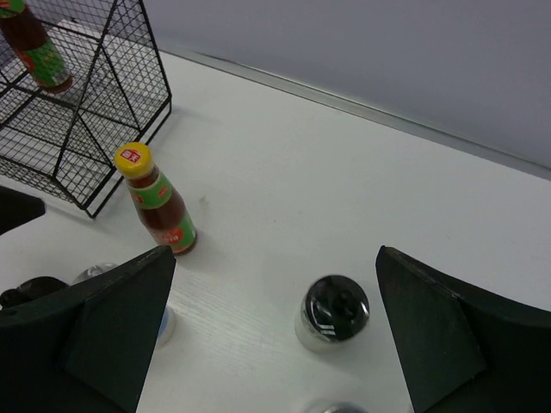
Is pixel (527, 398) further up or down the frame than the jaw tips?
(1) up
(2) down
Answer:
2
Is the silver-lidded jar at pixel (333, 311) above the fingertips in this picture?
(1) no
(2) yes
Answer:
1
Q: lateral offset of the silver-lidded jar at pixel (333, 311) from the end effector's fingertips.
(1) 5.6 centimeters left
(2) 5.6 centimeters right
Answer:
2
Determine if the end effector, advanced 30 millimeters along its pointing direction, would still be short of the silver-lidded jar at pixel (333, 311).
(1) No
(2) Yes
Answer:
2
